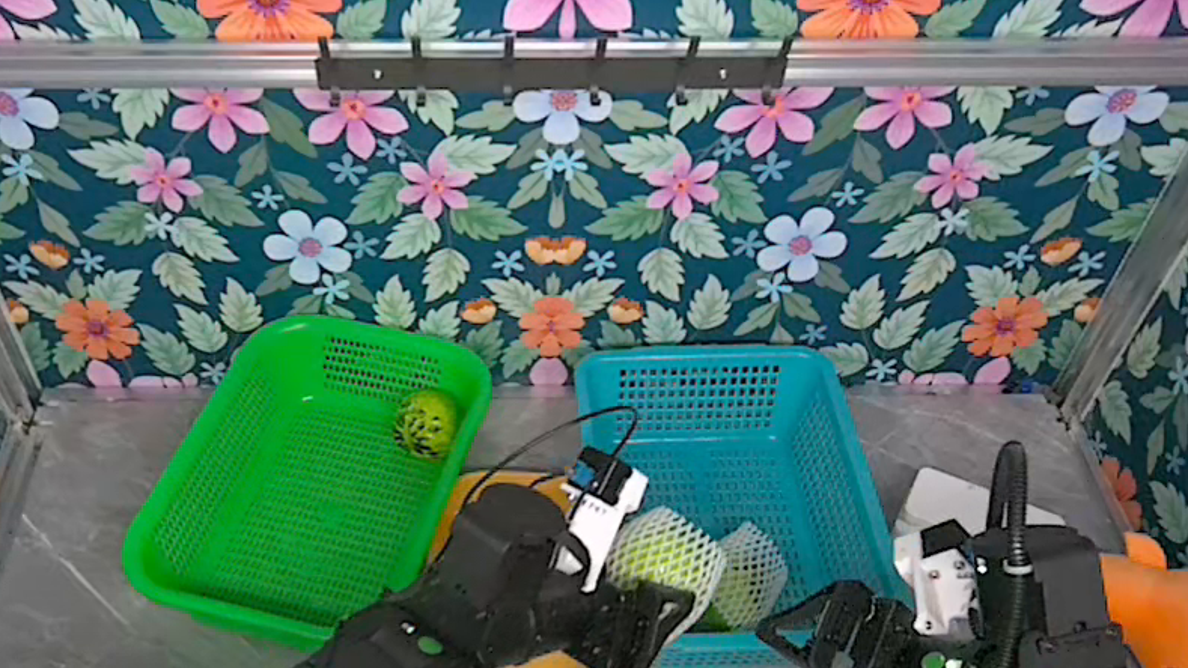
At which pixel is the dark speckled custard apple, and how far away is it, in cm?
(423, 426), 111.1 cm
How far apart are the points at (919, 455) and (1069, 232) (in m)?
0.26
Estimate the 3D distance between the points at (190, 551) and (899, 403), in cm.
78.1
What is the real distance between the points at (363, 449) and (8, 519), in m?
0.38
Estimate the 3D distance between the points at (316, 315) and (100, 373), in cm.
26.8
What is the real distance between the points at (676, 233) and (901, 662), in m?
0.56
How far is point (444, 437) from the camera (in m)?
1.10
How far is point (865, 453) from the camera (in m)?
1.16
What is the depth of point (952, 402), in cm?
124.0
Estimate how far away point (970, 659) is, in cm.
67.3
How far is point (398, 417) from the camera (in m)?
1.13
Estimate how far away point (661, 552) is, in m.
0.81
